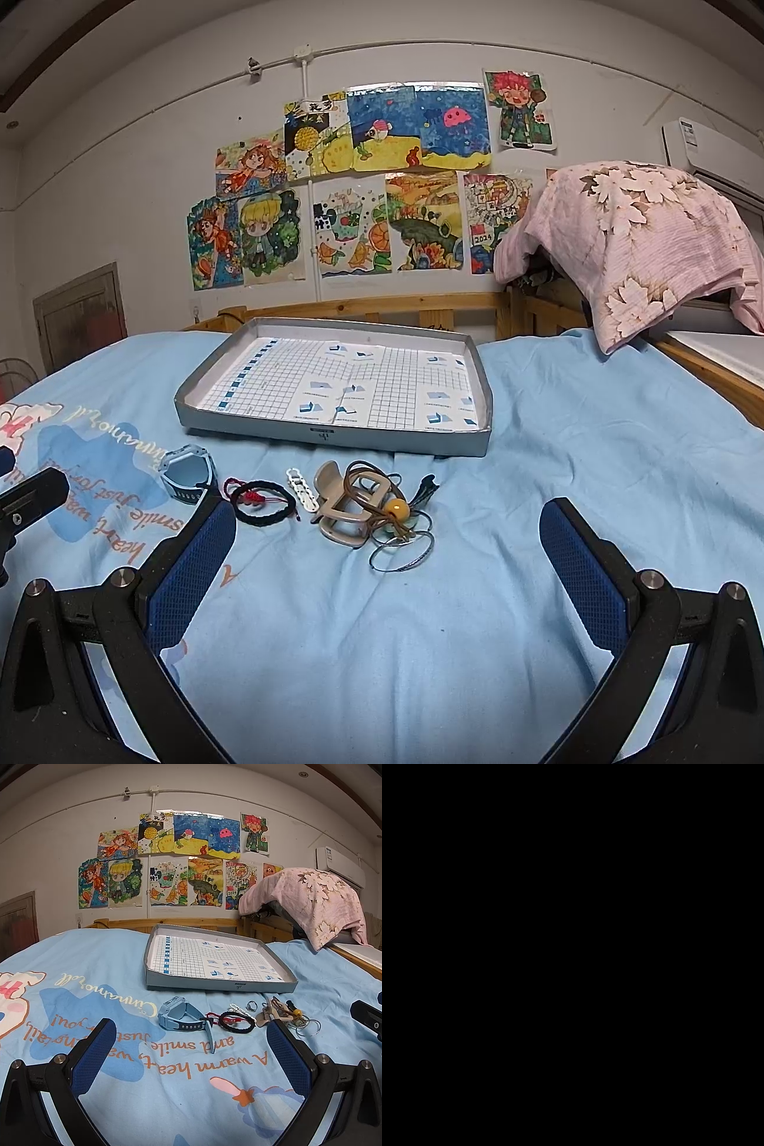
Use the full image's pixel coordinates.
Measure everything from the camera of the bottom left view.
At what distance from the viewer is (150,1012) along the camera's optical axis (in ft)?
0.927

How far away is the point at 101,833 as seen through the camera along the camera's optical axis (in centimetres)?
99.8

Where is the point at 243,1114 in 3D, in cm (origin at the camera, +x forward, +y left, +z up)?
(11.6, -5.0, -15.1)

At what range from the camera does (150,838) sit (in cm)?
107.4

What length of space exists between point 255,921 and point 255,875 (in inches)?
16.39

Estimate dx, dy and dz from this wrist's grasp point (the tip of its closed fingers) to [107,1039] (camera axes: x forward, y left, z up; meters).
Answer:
(-0.037, 0.050, -0.005)

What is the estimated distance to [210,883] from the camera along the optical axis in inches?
48.47

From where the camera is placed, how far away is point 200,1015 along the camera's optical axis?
27.2 cm

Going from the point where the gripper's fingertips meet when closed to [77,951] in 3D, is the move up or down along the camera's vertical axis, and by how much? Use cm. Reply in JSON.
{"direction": "up", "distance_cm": 5.5}

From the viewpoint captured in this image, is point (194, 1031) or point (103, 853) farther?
point (103, 853)

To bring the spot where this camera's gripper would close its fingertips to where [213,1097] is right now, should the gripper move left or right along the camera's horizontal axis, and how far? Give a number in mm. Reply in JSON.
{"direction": "right", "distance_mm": 23}

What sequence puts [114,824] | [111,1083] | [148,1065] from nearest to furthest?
[111,1083] < [148,1065] < [114,824]

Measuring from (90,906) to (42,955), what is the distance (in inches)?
38.88

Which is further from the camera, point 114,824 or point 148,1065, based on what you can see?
point 114,824

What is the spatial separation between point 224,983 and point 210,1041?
0.138 metres

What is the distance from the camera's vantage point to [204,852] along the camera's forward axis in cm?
115.4

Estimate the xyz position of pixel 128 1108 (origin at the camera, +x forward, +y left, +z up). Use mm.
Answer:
(112, 57, -138)

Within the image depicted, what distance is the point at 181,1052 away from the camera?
211 mm

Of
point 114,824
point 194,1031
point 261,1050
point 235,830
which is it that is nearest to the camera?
point 261,1050

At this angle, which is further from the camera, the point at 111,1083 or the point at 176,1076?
the point at 176,1076

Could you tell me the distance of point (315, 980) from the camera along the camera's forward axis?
1.188 ft

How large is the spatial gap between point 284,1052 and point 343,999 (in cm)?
32.1

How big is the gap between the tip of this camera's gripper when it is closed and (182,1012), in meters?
0.162

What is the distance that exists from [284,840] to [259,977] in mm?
1438

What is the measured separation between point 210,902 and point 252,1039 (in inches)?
45.67

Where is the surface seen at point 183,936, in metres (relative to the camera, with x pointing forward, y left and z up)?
(0.546, 0.021, 0.056)

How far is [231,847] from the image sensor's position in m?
1.164
